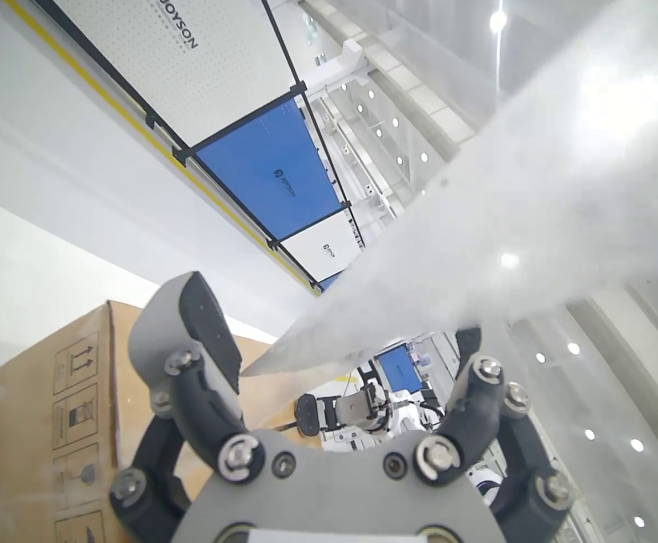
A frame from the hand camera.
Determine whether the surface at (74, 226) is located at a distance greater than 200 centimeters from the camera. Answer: Nope
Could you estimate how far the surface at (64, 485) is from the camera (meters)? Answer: 0.154
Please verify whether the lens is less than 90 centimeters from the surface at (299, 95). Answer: Nope
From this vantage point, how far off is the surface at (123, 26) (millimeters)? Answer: 1476
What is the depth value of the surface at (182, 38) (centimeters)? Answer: 162.0
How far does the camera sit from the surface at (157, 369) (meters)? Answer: 0.078
